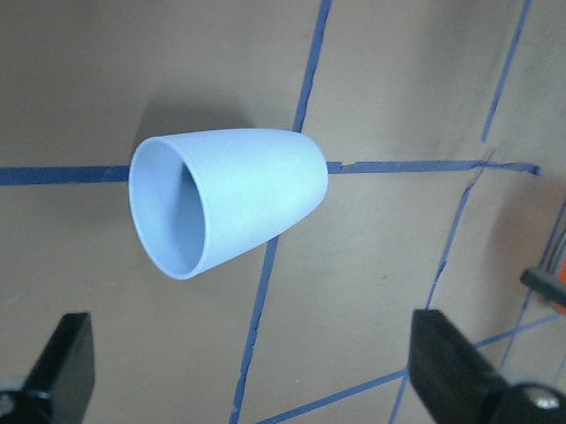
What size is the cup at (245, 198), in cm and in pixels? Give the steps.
Real span ≈ 12.3 cm
Edges: (131, 212), (325, 190)
Span in the image = √((325 − 131)² + (212 − 190)²) = 195 px
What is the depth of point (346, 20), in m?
0.369
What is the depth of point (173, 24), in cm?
31.3
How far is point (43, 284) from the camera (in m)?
0.329
